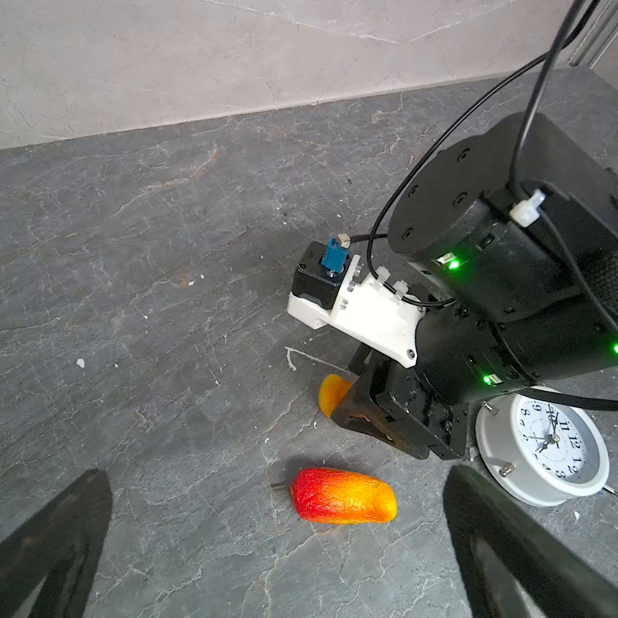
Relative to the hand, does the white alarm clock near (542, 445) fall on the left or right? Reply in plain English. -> To reach the white alarm clock near (542, 445), the hand has to go right.
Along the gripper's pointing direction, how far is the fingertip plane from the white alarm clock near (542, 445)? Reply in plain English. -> Along where the gripper points, the separation between its tips and the white alarm clock near (542, 445) is 14.0 cm.
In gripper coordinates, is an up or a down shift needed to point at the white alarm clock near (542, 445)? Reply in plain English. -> In the end effector's frame, the vertical direction toward the white alarm clock near (542, 445) is down.
